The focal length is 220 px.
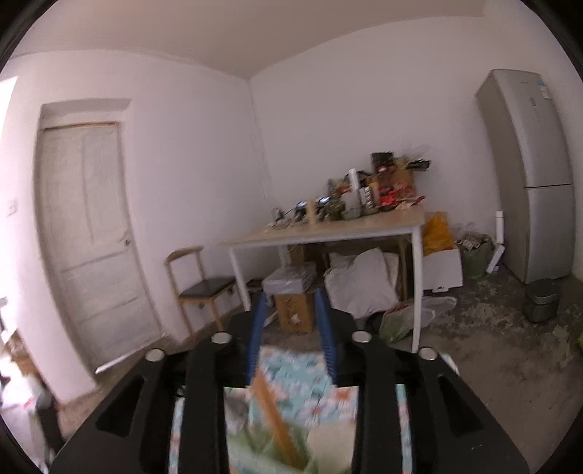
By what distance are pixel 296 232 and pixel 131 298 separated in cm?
143.1

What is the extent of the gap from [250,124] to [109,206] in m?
1.868

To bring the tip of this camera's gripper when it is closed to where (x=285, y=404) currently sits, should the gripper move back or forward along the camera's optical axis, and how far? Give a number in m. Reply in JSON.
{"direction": "forward", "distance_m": 0.219}

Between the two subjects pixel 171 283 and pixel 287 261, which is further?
pixel 287 261

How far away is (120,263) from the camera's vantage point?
140.6cm

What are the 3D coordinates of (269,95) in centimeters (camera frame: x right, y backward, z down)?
(-23.7, -236.2, -181.7)

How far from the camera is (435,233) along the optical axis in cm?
150.3

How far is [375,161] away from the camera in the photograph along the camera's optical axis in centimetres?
161.4

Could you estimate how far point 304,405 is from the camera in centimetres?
33.9

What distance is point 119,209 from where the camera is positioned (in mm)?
1407

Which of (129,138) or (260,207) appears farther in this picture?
(260,207)

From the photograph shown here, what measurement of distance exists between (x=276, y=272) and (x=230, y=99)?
208.2cm

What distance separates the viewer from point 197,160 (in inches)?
73.44

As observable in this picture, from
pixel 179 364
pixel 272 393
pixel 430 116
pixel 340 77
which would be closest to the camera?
pixel 179 364

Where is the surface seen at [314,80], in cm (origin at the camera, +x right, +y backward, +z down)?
(28.8, -202.4, -179.5)

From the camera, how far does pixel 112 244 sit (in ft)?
4.448

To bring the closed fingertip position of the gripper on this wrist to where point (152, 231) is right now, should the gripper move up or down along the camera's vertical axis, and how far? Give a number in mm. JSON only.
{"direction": "up", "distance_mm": 115}

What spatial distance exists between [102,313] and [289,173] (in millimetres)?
2319

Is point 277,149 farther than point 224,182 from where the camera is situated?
Yes

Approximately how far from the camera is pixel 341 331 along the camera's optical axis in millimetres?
79

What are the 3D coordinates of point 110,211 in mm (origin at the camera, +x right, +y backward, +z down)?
(-1398, -1348, -237)

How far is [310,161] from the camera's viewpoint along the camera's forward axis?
228.3 centimetres

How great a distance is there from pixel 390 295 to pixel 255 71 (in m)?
2.977

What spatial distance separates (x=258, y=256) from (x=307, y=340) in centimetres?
120.0

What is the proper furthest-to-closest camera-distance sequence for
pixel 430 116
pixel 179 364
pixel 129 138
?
1. pixel 430 116
2. pixel 129 138
3. pixel 179 364

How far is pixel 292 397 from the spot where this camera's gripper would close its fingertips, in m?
0.357

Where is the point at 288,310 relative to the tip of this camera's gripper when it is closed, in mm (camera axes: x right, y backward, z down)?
(1, -1321, 421)
